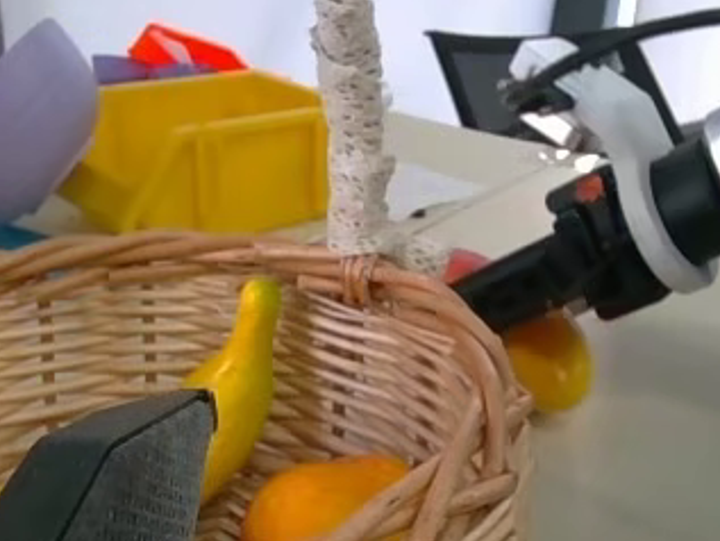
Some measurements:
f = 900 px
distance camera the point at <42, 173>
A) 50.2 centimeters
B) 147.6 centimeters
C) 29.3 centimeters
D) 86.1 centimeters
A)
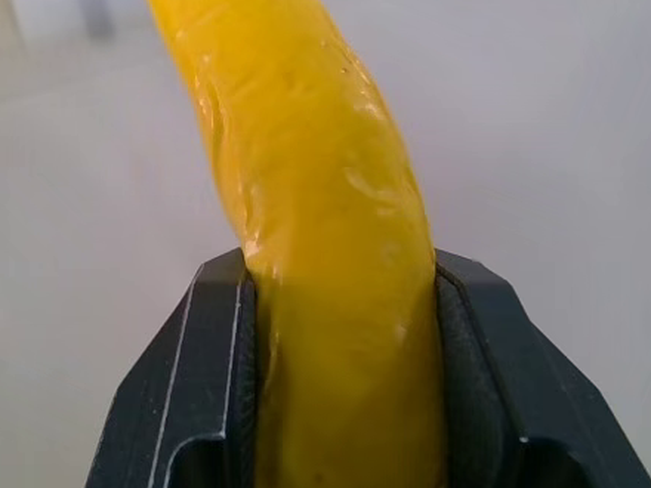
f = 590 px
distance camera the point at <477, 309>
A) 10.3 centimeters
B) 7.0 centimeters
B)
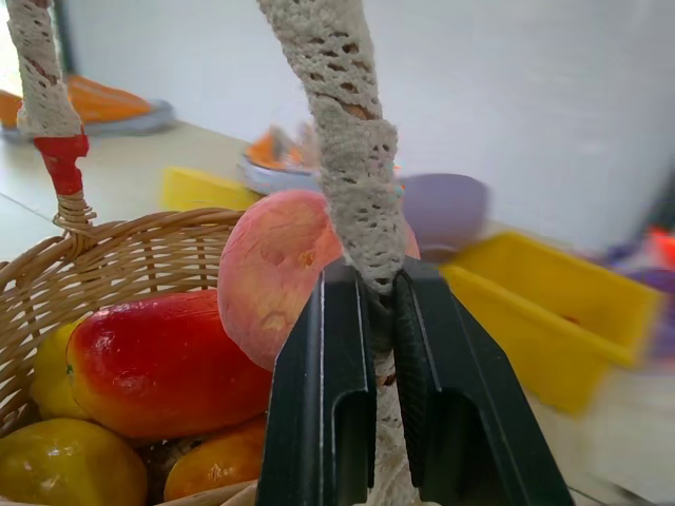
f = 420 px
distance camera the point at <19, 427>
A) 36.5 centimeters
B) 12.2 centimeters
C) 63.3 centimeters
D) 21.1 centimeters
D)
